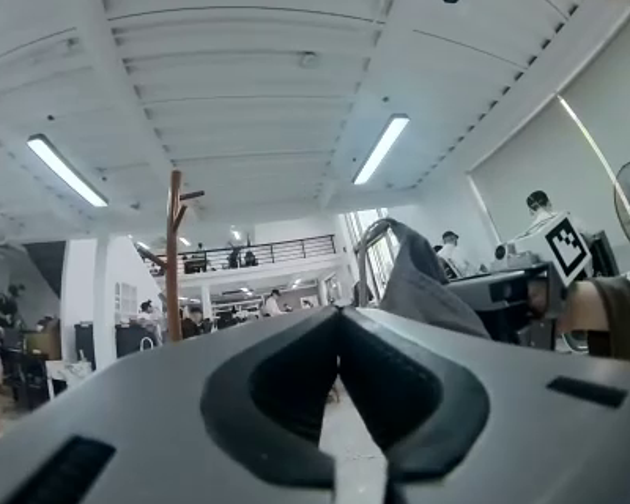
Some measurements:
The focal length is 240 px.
Operator: Pixel (333, 115) — depth? Answer in a sentence.
Robot: From the lens, pixel (333, 115) is about 2.02 m away.
Operator: Can you tell how far pixel (203, 111) is from the camera? Answer in a sentence.
Robot: The camera is separated from pixel (203, 111) by 1.67 m.
Operator: What depth would a depth sensor at the camera report for pixel (145, 273)? Answer in a sentence.
Robot: The range from the camera to pixel (145, 273) is 5.46 m.
Operator: What's the range from the camera to pixel (148, 73)? Answer in a sentence.
Robot: From where the picture was taken, pixel (148, 73) is about 1.20 m away.
Operator: hey which is further back, pixel (517, 227) or pixel (507, 98)
Answer in a sentence.
Robot: Of the pair pixel (517, 227) and pixel (507, 98), the one farther out is pixel (517, 227).
Operator: Estimate depth: pixel (207, 126). Answer in a sentence.
Robot: The z-distance from the camera to pixel (207, 126) is 1.86 m.
Operator: In the actual world, pixel (148, 73) is how far from pixel (145, 273)? Answer in a sentence.
Robot: Pixel (145, 273) lies at a distance from pixel (148, 73) of about 5.54 m.
